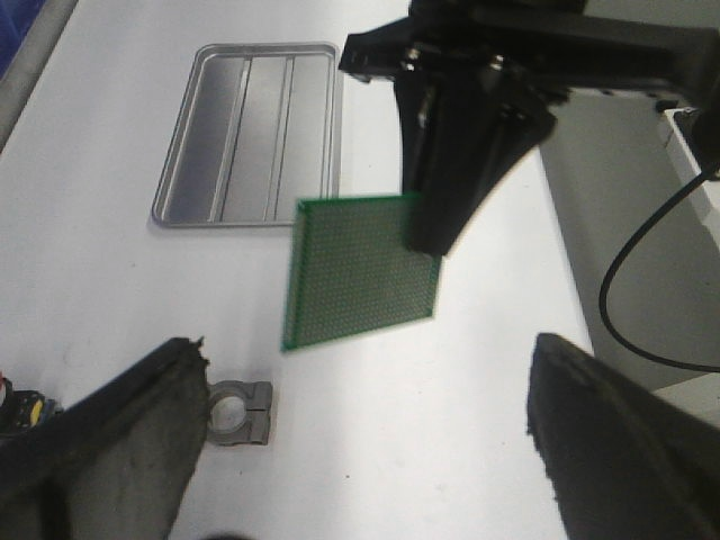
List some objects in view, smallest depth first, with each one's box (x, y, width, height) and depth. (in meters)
black mechanical part: [0, 339, 208, 201]; 0.078 m
black mechanical part: [528, 334, 192, 206]; 0.078 m
black mechanical part: [340, 0, 380, 255]; 0.201 m
black mechanical part: [0, 378, 63, 65]; 0.328 m
black mechanical part: [207, 380, 66, 66]; 0.356 m
gray compartment tray: [152, 44, 190, 183]; 0.509 m

